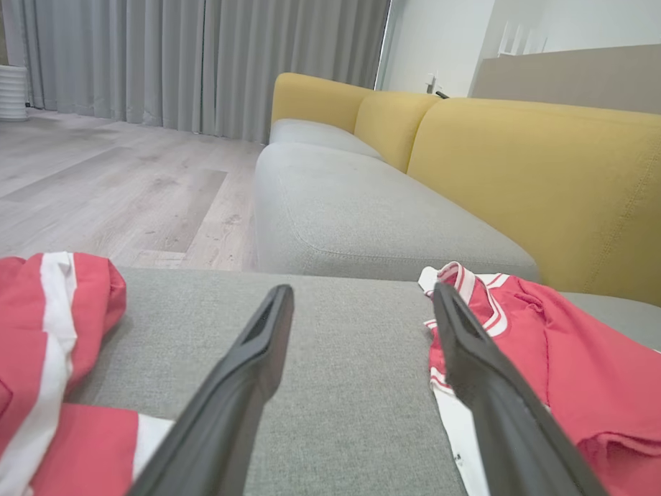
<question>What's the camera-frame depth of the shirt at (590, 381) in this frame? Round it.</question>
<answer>10 in</answer>
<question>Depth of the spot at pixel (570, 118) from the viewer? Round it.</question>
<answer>31 in</answer>
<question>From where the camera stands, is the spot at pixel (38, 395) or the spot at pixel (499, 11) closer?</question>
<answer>the spot at pixel (38, 395)</answer>
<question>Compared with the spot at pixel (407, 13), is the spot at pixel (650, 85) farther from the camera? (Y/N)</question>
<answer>N</answer>
